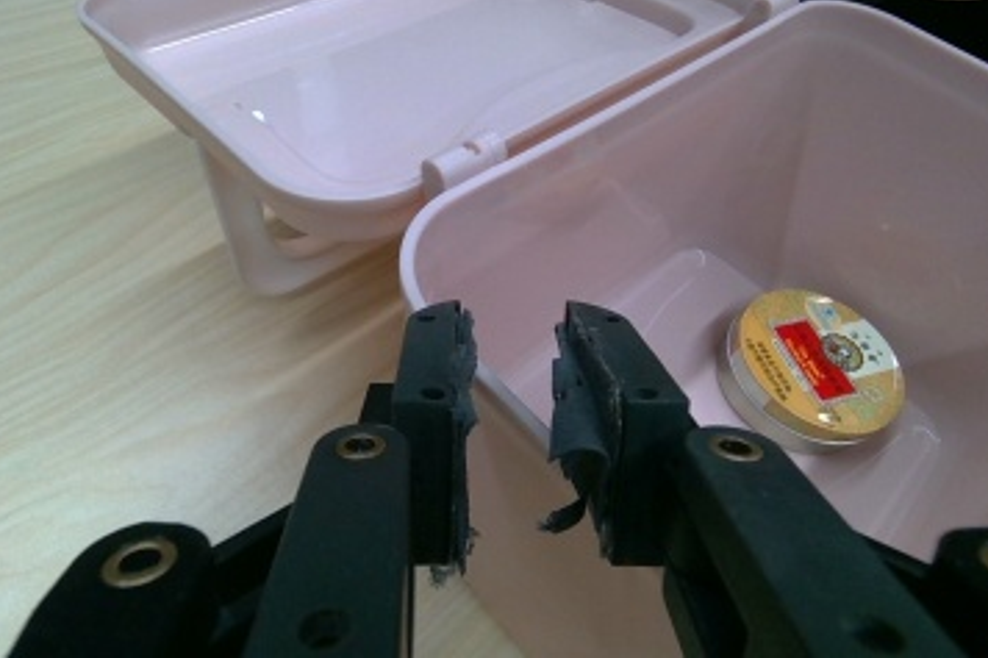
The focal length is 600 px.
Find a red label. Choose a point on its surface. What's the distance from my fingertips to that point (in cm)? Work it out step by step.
Where the fingertips would meet: pixel (514, 364), depth ≈ 11.4 cm
Red label: pixel (817, 367), depth ≈ 24.5 cm
Forward = object depth - fingertip depth = 24.5 - 11.4 = 13.1 cm
Right of the fingertips ≈ 13.5 cm
Down from the fingertips ≈ 1.0 cm
Total distance = √(forward² + right² + down²) = √(13.1² + 13.5² + 1.0²) = 18.8 cm
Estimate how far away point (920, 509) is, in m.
0.239
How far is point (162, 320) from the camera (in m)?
0.252
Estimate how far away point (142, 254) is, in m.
0.270
